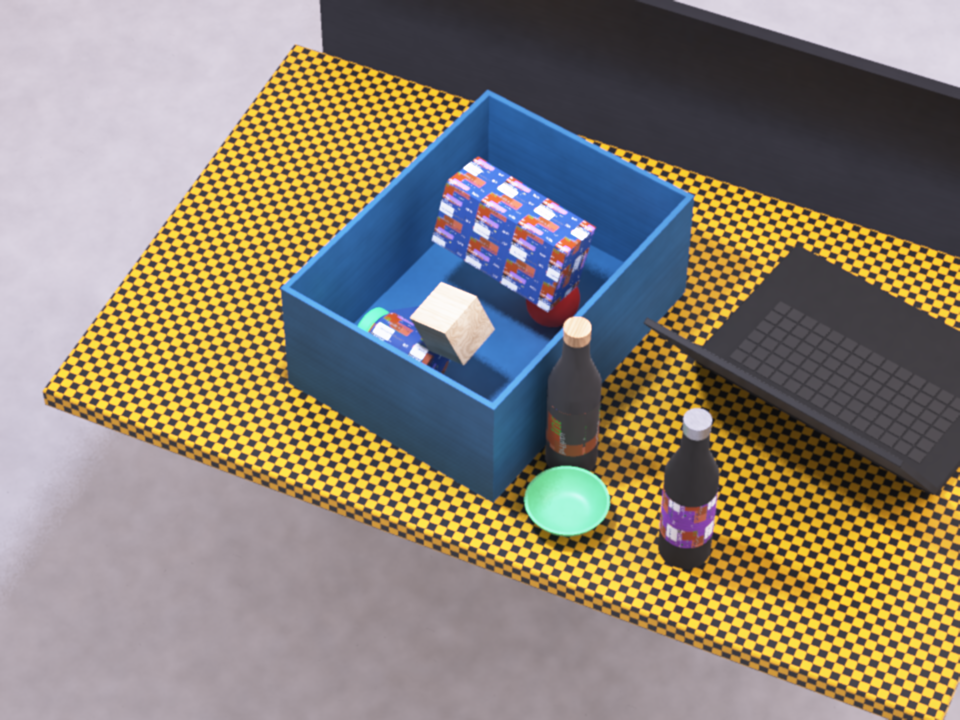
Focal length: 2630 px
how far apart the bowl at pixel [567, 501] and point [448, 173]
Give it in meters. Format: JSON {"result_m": 0.46}
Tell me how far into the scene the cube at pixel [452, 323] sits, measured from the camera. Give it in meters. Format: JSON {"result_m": 2.98}
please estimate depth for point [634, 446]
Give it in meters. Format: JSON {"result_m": 3.06}
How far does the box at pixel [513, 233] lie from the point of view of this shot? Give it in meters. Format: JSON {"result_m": 3.04}
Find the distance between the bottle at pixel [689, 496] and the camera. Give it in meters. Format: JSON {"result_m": 2.84}
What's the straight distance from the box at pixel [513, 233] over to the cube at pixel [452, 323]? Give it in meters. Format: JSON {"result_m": 0.14}
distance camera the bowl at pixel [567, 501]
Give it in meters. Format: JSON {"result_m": 3.00}
